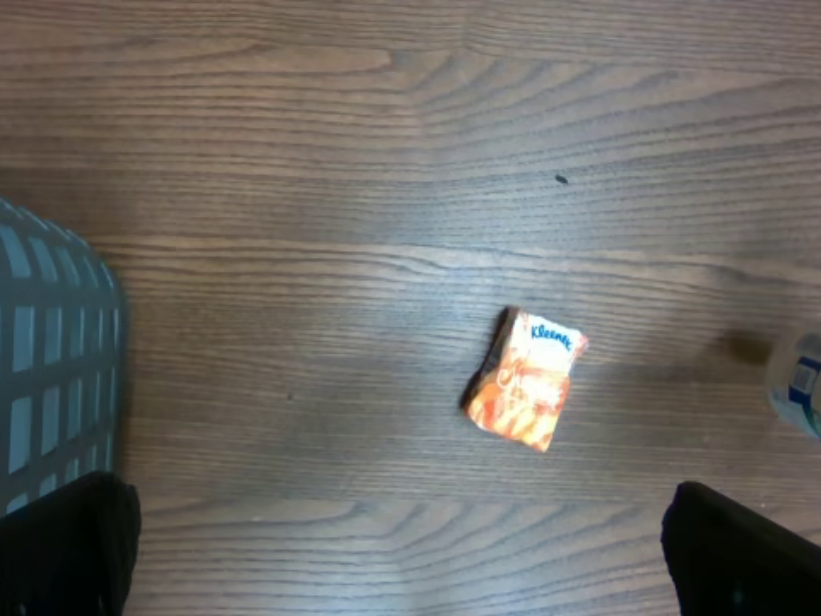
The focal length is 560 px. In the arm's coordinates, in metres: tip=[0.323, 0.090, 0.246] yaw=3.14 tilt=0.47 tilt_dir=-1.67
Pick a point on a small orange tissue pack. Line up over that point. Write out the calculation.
Small orange tissue pack: at (522, 384)
Going straight down, the gripper lands at: (374, 368)
Gap right in the image ~ 0.086 m
Gap up in the image ~ -0.006 m
Image right, in the arm's axes = (cos(yaw), sin(yaw)) = (cos(3.14), sin(3.14)) = (-1.000, 0.002)
Image up, in the arm's axes = (-sin(yaw), cos(yaw)) = (-0.002, -1.000)
Move = gap right * image right + gap up * image up = 0.086 * (-1.000, 0.002) + (-0.006) * (-0.002, -1.000) = (-0.086, 0.006) m
New position = tip + move = (0.323, 0.090) + (-0.086, 0.006) = (0.237, 0.096) m
Distance to move = sqrt((-0.086)**2 + 0.006**2) = 0.086 m
Lined up before moving (within 0.02 m)? 0.086 >= 0.02, so no
